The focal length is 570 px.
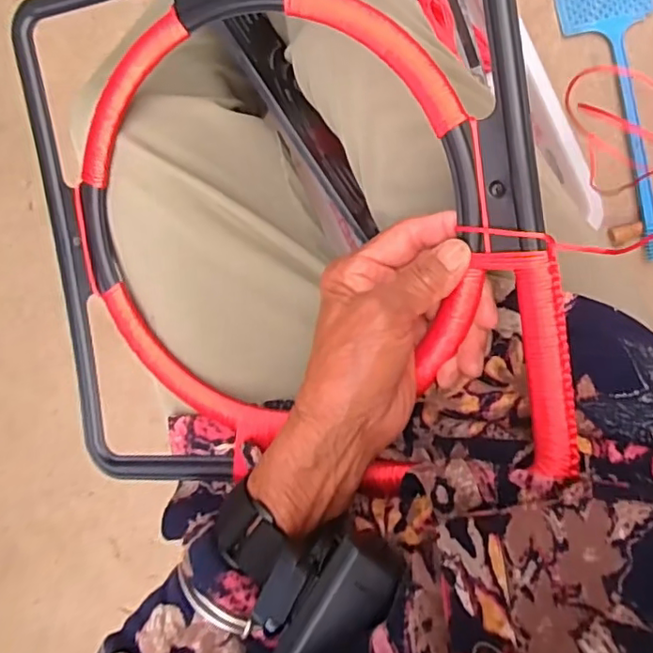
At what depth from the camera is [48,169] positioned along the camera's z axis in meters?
0.40

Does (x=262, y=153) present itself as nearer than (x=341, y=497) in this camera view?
No

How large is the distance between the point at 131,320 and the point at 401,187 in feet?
0.66

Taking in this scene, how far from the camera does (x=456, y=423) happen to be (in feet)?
1.15

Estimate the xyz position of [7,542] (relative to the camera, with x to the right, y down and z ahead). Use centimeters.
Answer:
(-43.5, 28.1, 96.6)

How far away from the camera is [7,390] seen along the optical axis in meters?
0.87

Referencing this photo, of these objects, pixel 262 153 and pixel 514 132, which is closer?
pixel 514 132

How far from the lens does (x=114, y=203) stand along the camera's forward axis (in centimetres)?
39.2

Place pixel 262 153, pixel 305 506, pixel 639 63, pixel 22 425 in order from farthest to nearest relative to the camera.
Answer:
pixel 22 425 → pixel 639 63 → pixel 262 153 → pixel 305 506

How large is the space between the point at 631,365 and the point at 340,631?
21.1 centimetres

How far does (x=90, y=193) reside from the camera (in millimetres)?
390

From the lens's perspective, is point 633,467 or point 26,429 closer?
point 633,467

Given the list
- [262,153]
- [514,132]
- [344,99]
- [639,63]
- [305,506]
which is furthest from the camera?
[639,63]

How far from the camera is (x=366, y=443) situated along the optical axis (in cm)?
29.6

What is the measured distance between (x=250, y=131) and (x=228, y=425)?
0.21 meters

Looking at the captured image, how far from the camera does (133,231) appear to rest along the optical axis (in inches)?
15.36

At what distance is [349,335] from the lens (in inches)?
10.85

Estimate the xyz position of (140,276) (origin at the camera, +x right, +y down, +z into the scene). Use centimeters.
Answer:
(-11.9, -4.0, 40.1)

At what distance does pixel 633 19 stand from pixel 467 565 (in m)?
0.65

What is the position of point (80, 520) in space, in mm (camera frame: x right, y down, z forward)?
(-317, 239, 897)

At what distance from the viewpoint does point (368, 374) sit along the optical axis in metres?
0.27

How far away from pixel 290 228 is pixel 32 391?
568 millimetres

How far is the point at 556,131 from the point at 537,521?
1.501 feet
